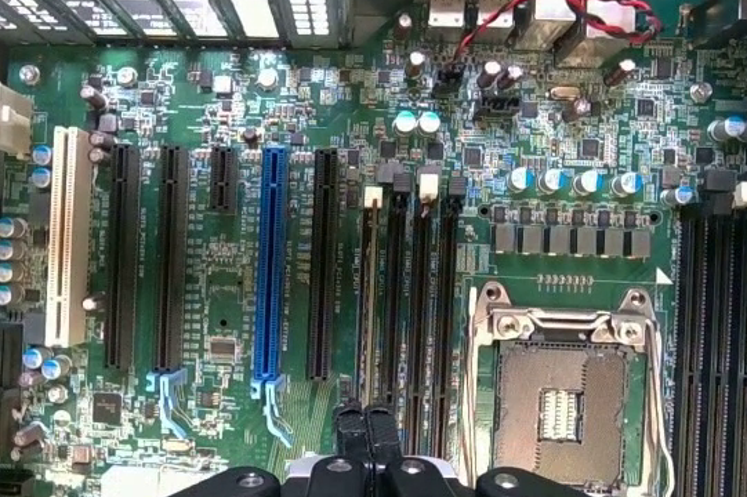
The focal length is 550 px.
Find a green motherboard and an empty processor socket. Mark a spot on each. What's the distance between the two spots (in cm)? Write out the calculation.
Green motherboard: at (224, 307), depth: about 22.1 cm
Empty processor socket: at (562, 409), depth: about 21.1 cm
Offset across the image: about 13.9 cm
Depth offset = 22.1 - 21.1 = 1.0 cm
Total distance = sqrt(offset across the image^2 + depth offset^2) = sqrt(13.9^2 + 1.0^2) = 13.9 cm
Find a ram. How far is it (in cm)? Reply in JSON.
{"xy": [369, 291], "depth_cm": 21.4}
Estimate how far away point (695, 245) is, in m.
0.21
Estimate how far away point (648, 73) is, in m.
0.21
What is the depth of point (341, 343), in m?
0.22
